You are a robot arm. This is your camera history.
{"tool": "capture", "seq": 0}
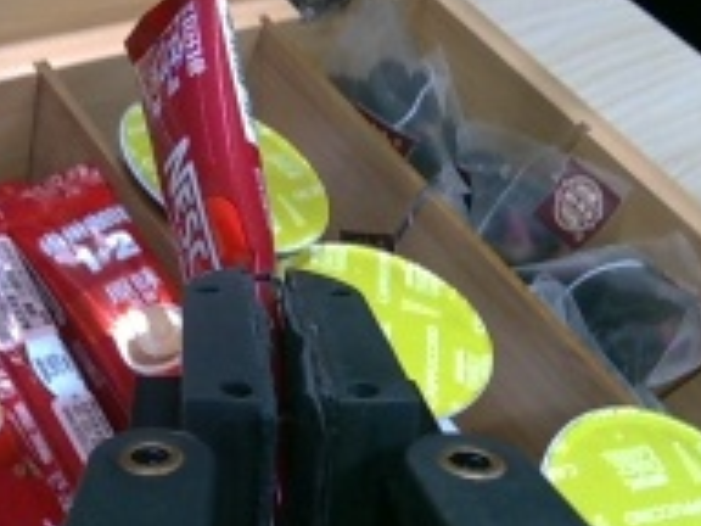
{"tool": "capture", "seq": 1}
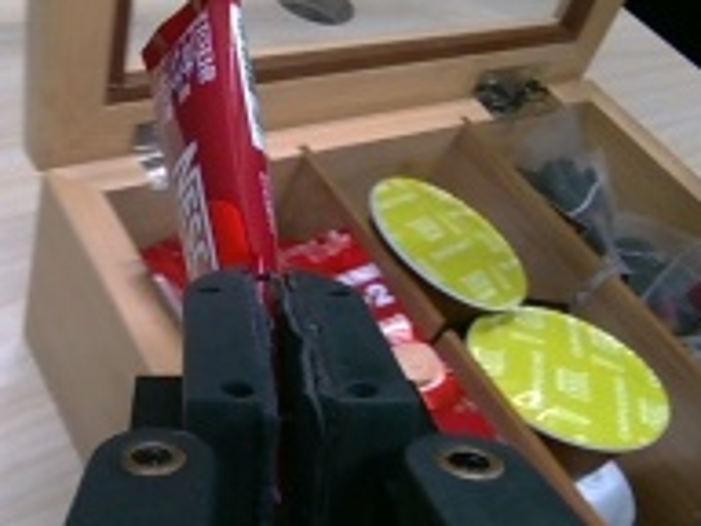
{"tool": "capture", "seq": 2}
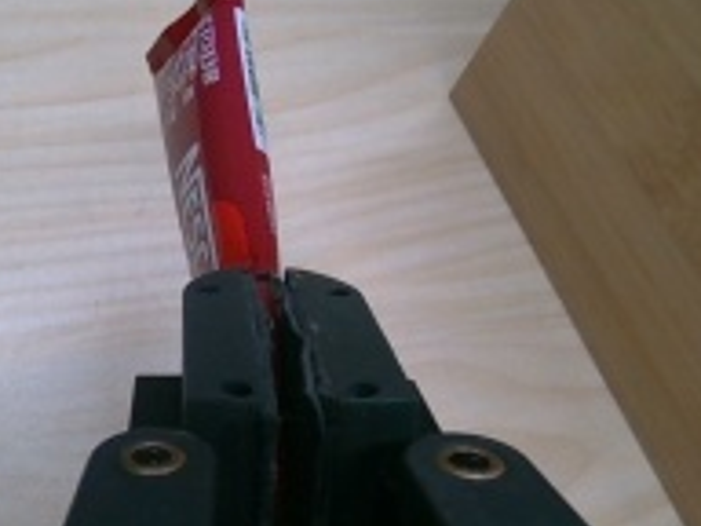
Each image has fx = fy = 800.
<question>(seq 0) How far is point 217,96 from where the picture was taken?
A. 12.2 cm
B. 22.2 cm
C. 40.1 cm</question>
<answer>A</answer>
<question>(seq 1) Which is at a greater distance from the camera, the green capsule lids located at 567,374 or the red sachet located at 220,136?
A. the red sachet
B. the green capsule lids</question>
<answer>B</answer>
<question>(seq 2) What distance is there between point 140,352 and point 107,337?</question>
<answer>0.8 cm</answer>
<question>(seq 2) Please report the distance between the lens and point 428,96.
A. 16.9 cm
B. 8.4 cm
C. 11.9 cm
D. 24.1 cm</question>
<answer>D</answer>
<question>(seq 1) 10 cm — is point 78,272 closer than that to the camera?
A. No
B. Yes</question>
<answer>A</answer>
